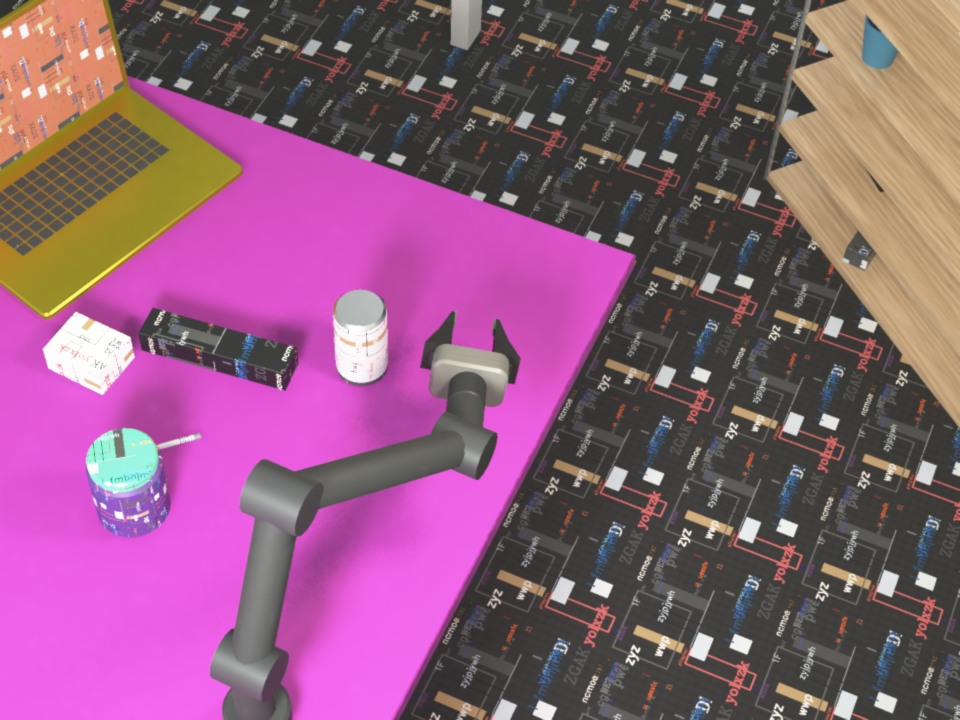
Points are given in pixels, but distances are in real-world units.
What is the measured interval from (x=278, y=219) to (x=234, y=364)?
27.3 cm

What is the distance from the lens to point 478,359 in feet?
6.519

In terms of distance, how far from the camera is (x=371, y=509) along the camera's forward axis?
6.752 feet

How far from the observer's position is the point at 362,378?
2.149 metres

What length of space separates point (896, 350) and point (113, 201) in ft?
4.652

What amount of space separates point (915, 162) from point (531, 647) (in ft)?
3.454

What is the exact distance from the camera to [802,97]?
337.5 cm

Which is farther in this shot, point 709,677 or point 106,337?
point 709,677

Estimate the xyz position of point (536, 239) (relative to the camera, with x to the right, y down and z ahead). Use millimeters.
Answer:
(77, -164, 2326)

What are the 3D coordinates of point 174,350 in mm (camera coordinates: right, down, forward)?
(-388, -12, 2167)

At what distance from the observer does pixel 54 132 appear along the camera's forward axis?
2390 millimetres

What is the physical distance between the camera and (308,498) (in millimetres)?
1655

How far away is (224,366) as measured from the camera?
2.159 meters

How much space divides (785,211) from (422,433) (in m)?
1.296

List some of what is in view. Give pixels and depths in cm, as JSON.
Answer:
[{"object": "laptop", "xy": [85, 156], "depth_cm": 237.6}, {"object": "jar", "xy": [128, 482], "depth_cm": 193.7}]

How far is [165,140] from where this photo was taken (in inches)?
94.50

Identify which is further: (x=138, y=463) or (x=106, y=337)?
(x=106, y=337)

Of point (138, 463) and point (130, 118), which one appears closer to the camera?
point (138, 463)
